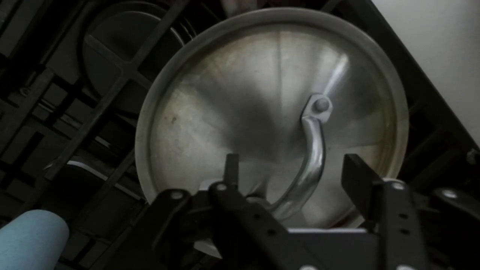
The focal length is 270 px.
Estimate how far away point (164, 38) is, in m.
0.258
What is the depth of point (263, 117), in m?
0.183
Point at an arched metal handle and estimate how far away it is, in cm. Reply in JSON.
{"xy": [318, 150], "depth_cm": 16.5}
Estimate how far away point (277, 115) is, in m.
0.183
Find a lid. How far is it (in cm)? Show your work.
Pixel: (262, 123)
Opposite edges: (148, 91), (407, 137)
Apparent size = sqrt((407 - 148)^2 + (137 - 91)^2) = 263 px
Physical size: about 18.5 cm
Distance = focal length * physical size / apparent size = 270 * 18.5 / 263 = 19.0 cm
